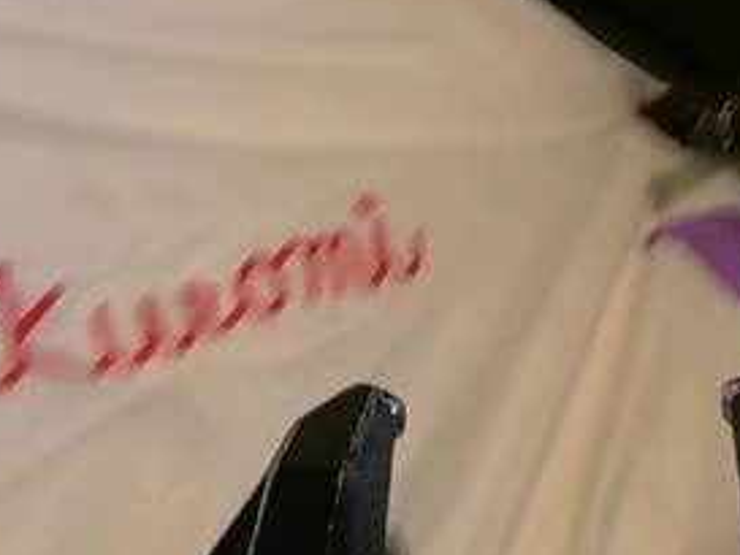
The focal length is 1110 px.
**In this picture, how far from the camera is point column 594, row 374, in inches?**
13.8 inches.

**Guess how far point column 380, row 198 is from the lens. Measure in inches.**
Roughly 14.4 inches from the viewpoint.

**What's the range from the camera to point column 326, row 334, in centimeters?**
33.0 centimeters.

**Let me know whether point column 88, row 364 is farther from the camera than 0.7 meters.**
no

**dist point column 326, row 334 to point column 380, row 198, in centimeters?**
Approximately 5.7 centimeters.

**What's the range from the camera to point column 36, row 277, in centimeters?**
About 32.6 centimeters.

